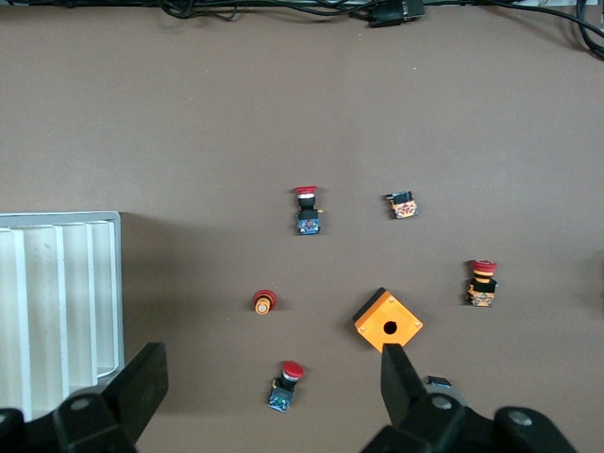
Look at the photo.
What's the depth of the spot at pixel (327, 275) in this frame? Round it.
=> 0.63 meters
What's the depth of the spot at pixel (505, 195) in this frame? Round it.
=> 0.62 meters
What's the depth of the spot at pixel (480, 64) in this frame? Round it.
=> 0.61 meters
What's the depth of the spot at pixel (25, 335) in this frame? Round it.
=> 0.41 meters
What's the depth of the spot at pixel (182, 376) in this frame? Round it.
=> 0.63 meters
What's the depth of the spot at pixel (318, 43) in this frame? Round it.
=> 0.60 meters
